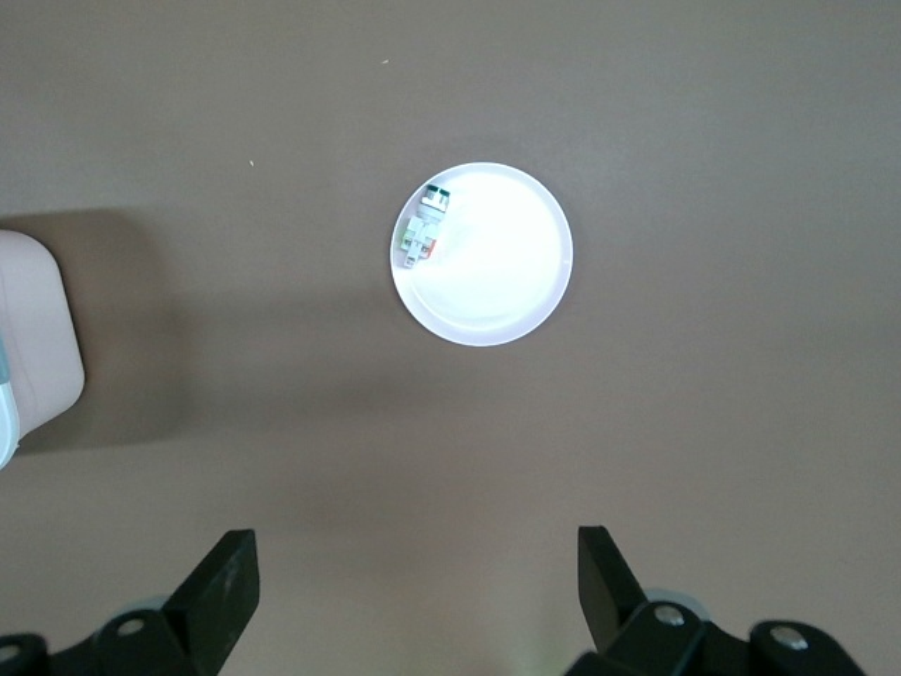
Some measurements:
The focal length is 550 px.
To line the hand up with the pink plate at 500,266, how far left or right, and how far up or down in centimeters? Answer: right by 6.3; up by 8.8
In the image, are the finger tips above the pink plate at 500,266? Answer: no
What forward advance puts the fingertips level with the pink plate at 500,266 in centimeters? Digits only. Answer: 41.7
